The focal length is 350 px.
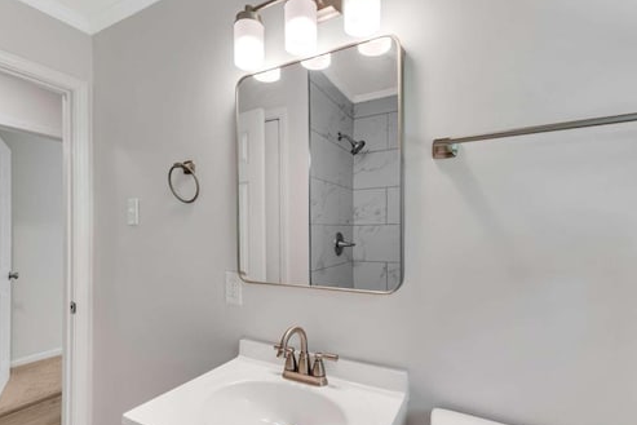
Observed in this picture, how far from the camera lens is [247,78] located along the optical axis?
1.31m

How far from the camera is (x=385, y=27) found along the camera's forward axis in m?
1.09

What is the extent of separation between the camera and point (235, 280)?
52.3 inches

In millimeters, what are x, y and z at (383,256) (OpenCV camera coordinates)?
(192, 133, 1067)

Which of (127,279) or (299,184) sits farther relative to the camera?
(127,279)

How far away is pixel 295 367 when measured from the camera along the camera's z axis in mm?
1114

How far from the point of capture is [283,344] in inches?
42.2

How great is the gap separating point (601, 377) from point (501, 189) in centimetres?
49

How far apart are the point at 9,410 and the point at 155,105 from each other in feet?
8.28

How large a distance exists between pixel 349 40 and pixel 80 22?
1.50 m

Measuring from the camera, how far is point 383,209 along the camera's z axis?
1065mm

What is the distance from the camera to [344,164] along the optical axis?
1.14 metres

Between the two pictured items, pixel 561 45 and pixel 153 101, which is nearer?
pixel 561 45

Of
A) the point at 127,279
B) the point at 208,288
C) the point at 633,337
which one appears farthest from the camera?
the point at 127,279

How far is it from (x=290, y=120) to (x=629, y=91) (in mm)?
902

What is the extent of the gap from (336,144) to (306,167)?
5.0 inches

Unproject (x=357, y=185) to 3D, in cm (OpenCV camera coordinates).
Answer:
(12, -8, 111)

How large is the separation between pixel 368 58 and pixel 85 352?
6.28ft

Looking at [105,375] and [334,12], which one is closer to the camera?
[334,12]

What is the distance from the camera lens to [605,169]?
0.84 m

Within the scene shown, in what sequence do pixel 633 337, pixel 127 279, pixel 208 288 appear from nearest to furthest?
pixel 633 337
pixel 208 288
pixel 127 279

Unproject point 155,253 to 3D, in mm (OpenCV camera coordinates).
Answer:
(-728, 186, 1553)

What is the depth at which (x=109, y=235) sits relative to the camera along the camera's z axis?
67.7 inches
